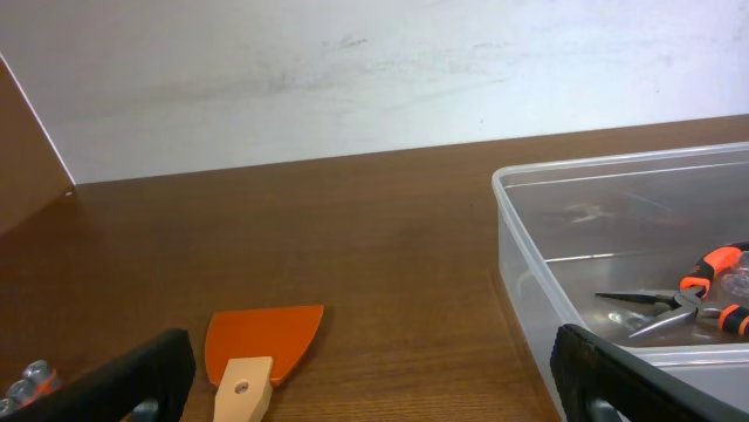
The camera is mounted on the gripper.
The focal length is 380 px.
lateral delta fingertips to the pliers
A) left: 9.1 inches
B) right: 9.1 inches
B
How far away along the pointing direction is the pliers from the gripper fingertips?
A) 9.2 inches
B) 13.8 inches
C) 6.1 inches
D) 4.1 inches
C
